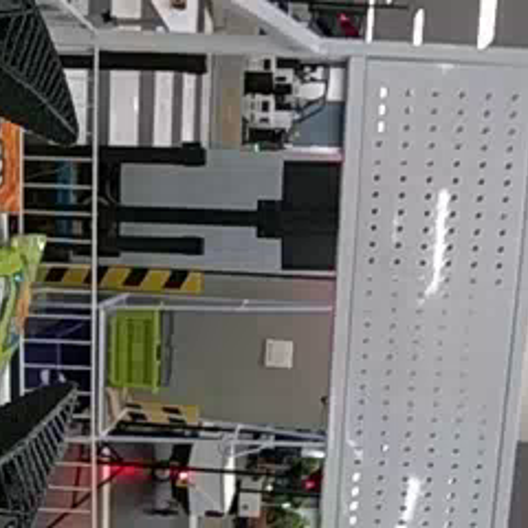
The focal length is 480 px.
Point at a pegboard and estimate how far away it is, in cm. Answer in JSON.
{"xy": [445, 119], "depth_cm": 44.1}
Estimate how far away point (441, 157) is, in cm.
44.5
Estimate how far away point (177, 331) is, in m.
2.22
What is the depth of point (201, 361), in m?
2.22
